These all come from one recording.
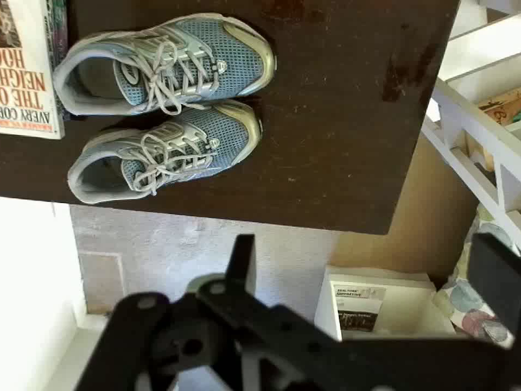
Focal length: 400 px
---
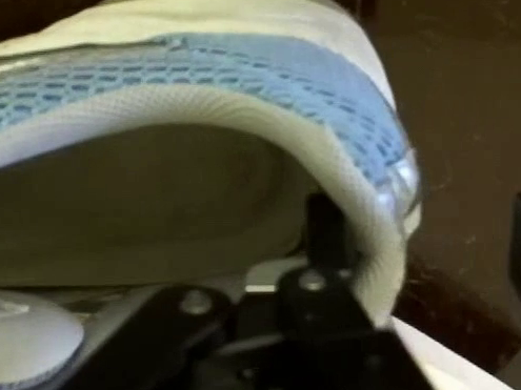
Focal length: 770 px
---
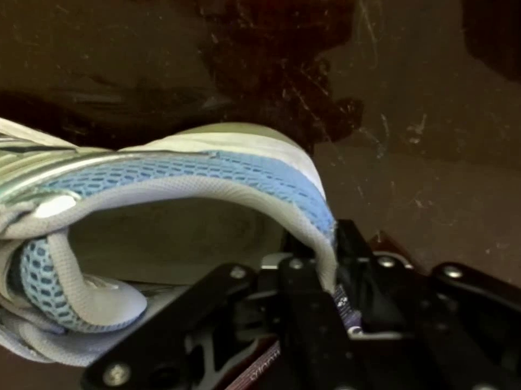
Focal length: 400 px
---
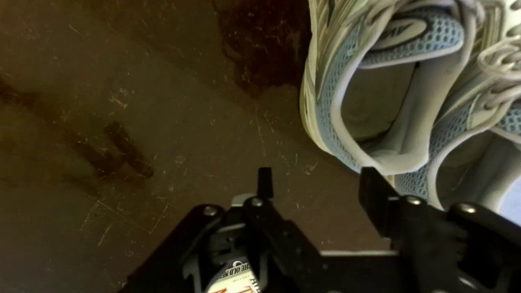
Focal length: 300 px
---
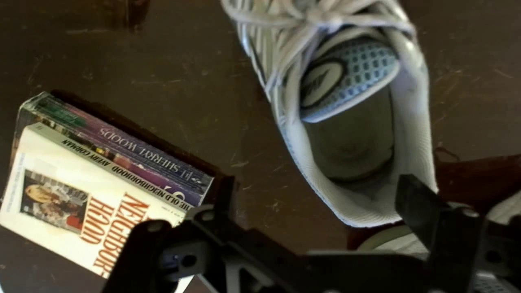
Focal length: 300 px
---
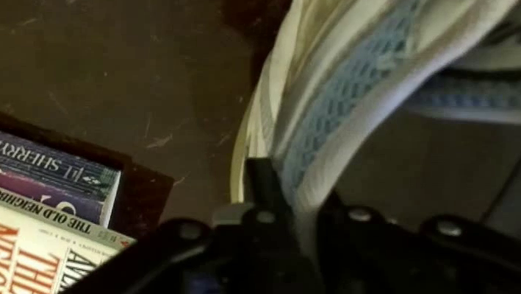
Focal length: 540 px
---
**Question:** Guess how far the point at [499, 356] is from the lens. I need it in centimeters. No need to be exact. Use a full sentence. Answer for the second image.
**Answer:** The z-distance from the camera to the point at [499, 356] is 31 cm.

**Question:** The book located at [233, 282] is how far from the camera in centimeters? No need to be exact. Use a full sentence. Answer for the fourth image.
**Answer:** The range from the camera to the book located at [233, 282] is 31 cm.

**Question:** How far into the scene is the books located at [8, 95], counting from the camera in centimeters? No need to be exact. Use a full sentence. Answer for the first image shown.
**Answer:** The depth of the books located at [8, 95] is 53 cm.

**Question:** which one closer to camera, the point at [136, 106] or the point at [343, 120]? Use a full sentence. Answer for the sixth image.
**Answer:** Of the point at [136, 106] and the point at [343, 120], the camera is closer to the point at [343, 120].

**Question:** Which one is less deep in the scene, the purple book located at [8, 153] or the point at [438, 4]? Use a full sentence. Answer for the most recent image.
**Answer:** Comparing the purple book located at [8, 153] with the point at [438, 4], the nearer to the camera is the point at [438, 4].

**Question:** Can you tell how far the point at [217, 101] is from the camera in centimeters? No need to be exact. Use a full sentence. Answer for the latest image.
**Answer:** The depth of the point at [217, 101] is 28 cm.

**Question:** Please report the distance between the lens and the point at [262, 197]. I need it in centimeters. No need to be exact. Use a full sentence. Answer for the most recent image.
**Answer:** The depth of the point at [262, 197] is 14 cm.

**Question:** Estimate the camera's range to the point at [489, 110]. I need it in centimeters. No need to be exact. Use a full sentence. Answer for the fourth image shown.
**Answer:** The depth of the point at [489, 110] is 18 cm.

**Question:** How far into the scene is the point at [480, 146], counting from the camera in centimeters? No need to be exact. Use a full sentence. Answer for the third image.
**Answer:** The point at [480, 146] appears at a camera distance of 23 cm.

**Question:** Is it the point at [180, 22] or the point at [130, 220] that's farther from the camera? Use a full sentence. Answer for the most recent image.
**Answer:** Ranking the point at [180, 22] and the point at [130, 220] by depth, the farther comes out as the point at [130, 220].

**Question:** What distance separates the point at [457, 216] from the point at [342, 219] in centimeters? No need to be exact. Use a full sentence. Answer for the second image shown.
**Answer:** The point at [457, 216] and the point at [342, 219] sit about 13 cm from each other.

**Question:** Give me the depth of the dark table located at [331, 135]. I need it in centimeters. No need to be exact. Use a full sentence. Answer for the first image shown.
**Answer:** From the lens, the dark table located at [331, 135] is about 59 cm away.

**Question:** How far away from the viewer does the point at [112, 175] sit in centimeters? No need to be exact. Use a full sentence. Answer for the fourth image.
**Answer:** The camera's distance to the point at [112, 175] comes out to 32 cm.

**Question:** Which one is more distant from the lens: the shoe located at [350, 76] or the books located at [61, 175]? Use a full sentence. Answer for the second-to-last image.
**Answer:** Comparing the books located at [61, 175] and the shoe located at [350, 76], the more distant object is the books.

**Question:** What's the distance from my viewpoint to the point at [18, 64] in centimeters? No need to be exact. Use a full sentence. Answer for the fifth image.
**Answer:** The depth of the point at [18, 64] is 27 cm.

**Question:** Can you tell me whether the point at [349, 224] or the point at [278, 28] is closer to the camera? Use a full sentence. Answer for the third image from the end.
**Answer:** Comparing the point at [349, 224] with the point at [278, 28], the nearer to the camera is the point at [278, 28].

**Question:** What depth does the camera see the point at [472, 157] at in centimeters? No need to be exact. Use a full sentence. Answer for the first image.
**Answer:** The range from the camera to the point at [472, 157] is 88 cm.

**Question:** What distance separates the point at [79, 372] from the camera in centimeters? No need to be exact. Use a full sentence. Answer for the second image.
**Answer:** The point at [79, 372] has a depth from the camera of 10 cm.

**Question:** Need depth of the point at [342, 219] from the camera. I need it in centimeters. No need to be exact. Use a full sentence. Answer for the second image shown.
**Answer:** The point at [342, 219] has a depth from the camera of 15 cm.

